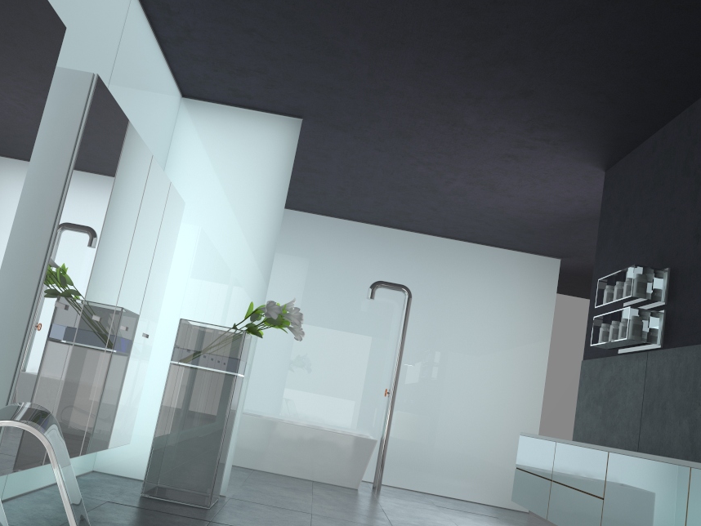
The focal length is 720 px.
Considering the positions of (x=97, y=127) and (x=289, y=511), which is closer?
(x=97, y=127)

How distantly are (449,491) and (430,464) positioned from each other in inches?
18.2

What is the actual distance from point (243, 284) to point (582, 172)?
3.65m

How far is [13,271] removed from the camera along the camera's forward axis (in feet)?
12.4

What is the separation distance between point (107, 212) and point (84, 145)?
67cm

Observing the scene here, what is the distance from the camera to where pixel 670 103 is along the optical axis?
227 inches

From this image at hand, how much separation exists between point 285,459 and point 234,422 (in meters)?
2.99

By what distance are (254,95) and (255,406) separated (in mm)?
5181

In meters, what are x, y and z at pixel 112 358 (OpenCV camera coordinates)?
(-1.75, 0.71, 5.27)

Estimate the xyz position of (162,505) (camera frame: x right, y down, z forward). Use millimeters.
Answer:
(-1494, 1921, 5702)

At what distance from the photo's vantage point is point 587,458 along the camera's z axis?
453 centimetres

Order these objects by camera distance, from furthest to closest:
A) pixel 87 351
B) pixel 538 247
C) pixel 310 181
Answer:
pixel 538 247
pixel 310 181
pixel 87 351

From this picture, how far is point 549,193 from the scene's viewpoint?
8.35 meters

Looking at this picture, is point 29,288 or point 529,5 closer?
point 29,288

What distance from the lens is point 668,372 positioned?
5256mm

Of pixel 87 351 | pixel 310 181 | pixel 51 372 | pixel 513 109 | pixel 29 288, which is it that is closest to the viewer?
pixel 29 288

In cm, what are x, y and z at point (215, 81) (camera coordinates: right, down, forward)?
(-129, -174, 686)

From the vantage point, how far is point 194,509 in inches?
228

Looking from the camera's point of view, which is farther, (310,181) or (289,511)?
(310,181)

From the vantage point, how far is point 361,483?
10.2 metres

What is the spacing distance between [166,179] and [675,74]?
155 inches

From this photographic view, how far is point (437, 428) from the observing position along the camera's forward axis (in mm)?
10656

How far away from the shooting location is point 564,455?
4.94 metres
